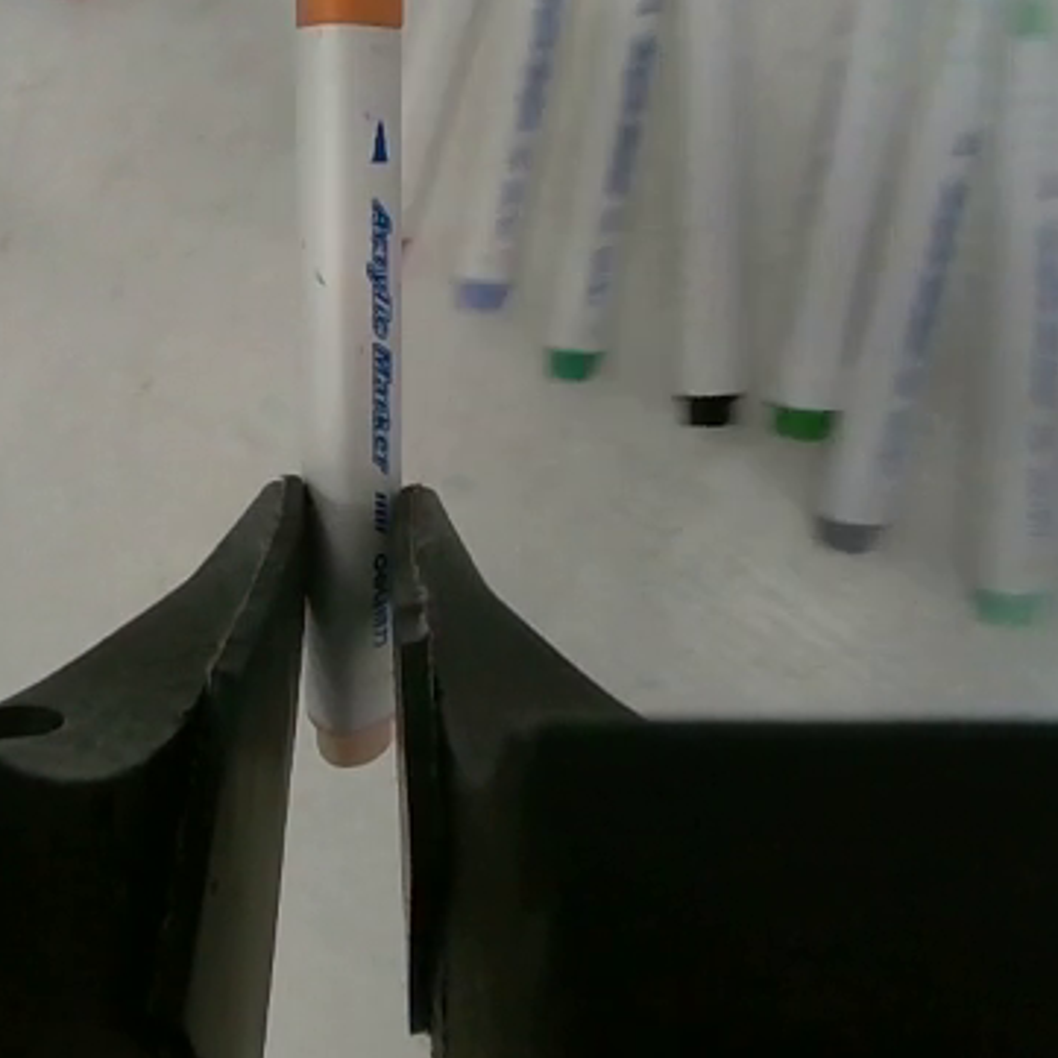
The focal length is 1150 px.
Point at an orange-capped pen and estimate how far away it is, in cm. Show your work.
Position in the image: (350, 250)
Edge pixels: (303, 252), (400, 252)
Span in the image = 400 - 303 = 97 px
True span: about 1.1 cm
Depth = focal length * true span / span in the image = 1150 * 1.1 / 97 = 13.0 cm
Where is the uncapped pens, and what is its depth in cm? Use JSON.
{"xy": [710, 162], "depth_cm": 22.6}
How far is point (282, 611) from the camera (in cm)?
11.1
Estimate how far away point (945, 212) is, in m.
0.208
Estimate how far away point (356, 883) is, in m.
0.291
